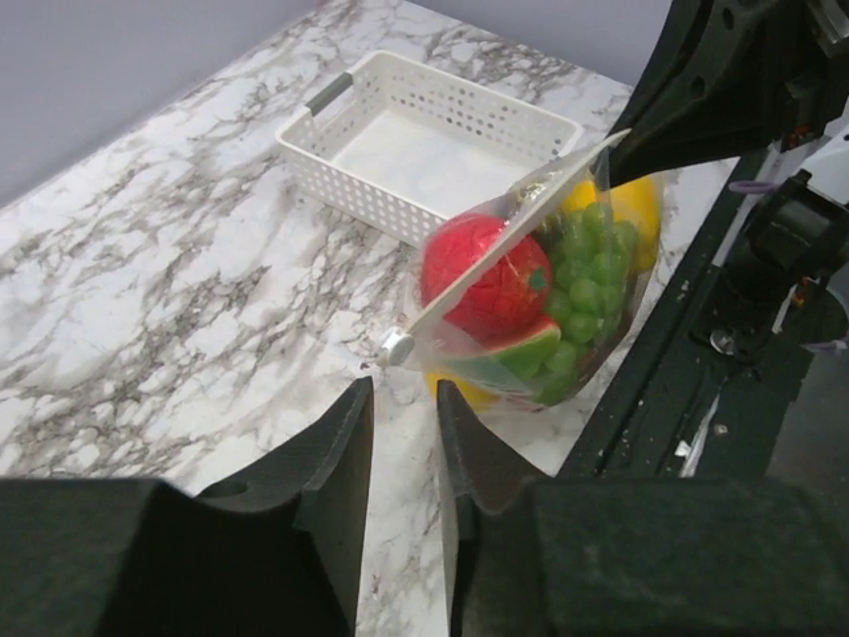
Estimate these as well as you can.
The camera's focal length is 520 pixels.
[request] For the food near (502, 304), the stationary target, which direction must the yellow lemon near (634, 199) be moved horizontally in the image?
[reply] Left
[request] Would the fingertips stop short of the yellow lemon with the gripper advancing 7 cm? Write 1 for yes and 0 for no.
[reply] 1
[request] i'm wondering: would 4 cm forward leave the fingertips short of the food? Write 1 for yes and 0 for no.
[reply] 1
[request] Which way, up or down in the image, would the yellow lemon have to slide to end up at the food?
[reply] Down
